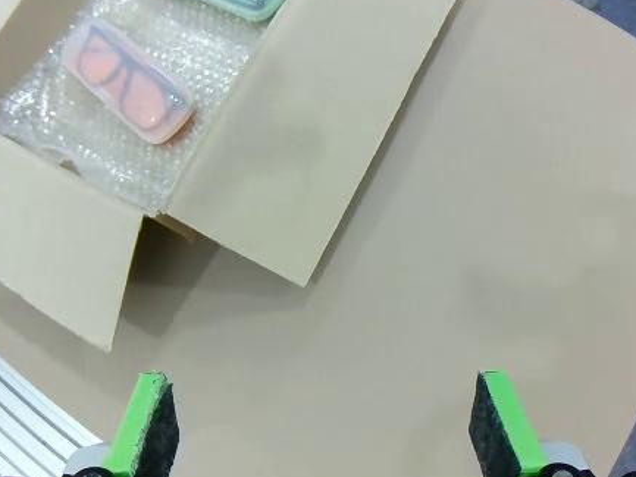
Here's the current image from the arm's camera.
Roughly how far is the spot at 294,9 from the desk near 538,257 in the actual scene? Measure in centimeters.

about 28.7 cm

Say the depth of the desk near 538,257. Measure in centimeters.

about 42.9 cm

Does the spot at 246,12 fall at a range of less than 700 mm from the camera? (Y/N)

Y

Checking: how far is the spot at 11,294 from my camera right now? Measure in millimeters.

about 466 mm

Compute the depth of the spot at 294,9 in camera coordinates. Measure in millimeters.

about 383 mm

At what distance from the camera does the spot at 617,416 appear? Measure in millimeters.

about 396 mm

